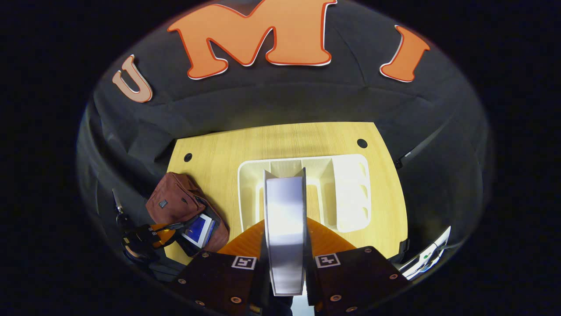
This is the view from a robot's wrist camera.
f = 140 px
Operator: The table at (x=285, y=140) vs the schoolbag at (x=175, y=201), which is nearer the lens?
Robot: The schoolbag
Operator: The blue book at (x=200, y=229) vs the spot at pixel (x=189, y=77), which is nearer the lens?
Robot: The spot at pixel (x=189, y=77)
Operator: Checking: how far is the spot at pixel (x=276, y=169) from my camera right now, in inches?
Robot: 15.6 inches
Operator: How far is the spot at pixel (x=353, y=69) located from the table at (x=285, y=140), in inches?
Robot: 17.2 inches
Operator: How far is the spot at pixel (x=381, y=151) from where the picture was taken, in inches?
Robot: 22.4 inches
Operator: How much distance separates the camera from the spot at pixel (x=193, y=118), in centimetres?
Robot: 46.5 centimetres
